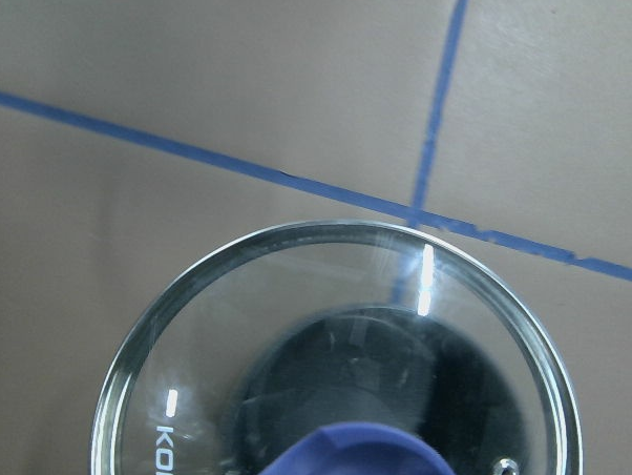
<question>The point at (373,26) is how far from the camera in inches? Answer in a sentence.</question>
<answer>The point at (373,26) sits about 14.8 inches away.</answer>
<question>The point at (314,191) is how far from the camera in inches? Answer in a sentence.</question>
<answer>The point at (314,191) sits about 14.3 inches away.</answer>
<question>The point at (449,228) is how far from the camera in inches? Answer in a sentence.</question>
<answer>The point at (449,228) sits about 14.5 inches away.</answer>
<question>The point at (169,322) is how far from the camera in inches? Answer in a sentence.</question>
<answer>The point at (169,322) sits about 8.8 inches away.</answer>
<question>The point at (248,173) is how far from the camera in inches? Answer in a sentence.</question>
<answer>The point at (248,173) sits about 14.2 inches away.</answer>
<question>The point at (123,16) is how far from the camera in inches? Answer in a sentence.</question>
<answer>The point at (123,16) sits about 14.2 inches away.</answer>
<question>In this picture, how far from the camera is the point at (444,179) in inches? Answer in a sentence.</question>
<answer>It's roughly 14.6 inches from the lens.</answer>
